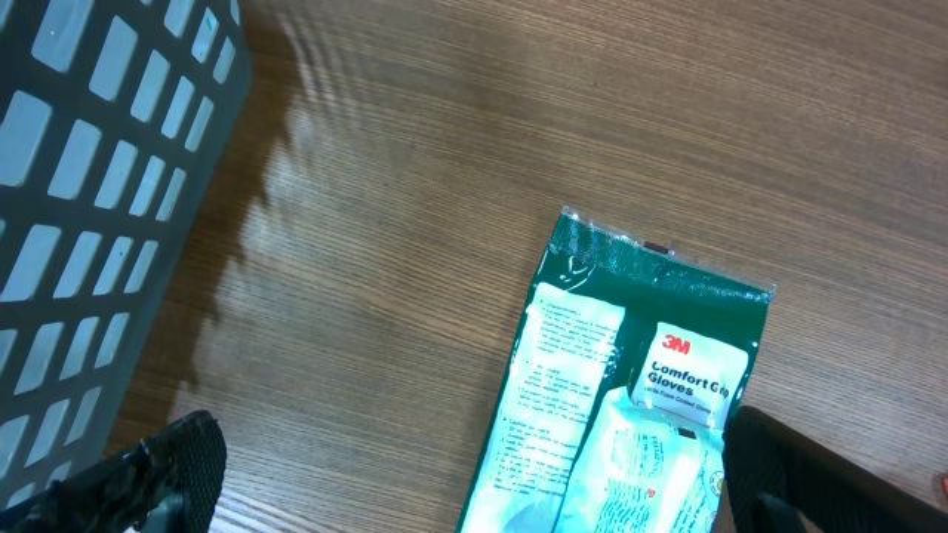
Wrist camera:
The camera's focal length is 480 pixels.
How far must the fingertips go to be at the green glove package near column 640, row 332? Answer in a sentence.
From the fingertips, the distance to the green glove package near column 640, row 332 comes to 20.1 centimetres.
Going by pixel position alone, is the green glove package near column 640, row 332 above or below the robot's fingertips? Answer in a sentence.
The green glove package near column 640, row 332 appears above the robot's fingertips in the image.
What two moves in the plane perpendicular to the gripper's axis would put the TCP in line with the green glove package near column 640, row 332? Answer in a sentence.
In the gripper's own frame, pointing the fingers straight at the green glove package near column 640, row 332 calls for a shift of 9.4 centimetres right and 8.1 centimetres down.
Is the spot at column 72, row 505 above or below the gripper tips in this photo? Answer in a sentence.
The spot at column 72, row 505 appears below the gripper tips in the photo.
